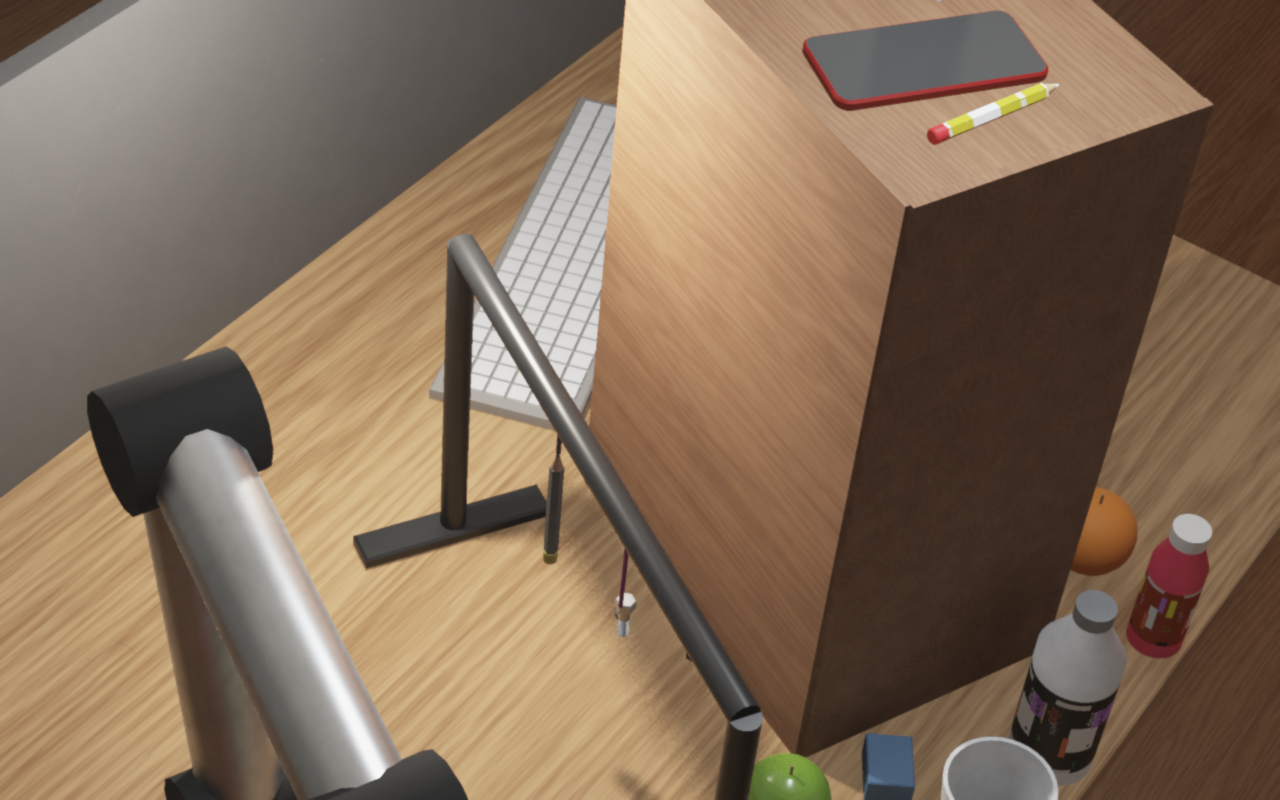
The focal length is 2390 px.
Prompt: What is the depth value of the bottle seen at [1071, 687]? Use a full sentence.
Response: From the lens, the bottle seen at [1071, 687] is about 173 centimeters away.

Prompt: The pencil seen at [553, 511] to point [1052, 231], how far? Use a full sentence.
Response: In the real scene, the pencil seen at [553, 511] and point [1052, 231] are separated by 40 centimeters, point to point.

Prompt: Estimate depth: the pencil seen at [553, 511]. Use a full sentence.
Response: The pencil seen at [553, 511] sits 168 centimeters from the camera.

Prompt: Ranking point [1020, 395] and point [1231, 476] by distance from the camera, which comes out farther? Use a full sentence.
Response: Of point [1020, 395] and point [1231, 476], the more remote from the camera is point [1231, 476].

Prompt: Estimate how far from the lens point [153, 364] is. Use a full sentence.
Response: The range from the camera to point [153, 364] is 202 centimeters.

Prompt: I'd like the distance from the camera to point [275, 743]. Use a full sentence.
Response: Measured from the camera, point [275, 743] is 132 centimeters away.

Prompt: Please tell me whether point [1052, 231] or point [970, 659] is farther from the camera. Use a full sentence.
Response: When point [1052, 231] and point [970, 659] are compared by camera distance, the farther is point [970, 659].

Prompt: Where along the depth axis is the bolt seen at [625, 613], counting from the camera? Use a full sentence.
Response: Relative to the camera, the bolt seen at [625, 613] sits at a depth of 161 centimeters.

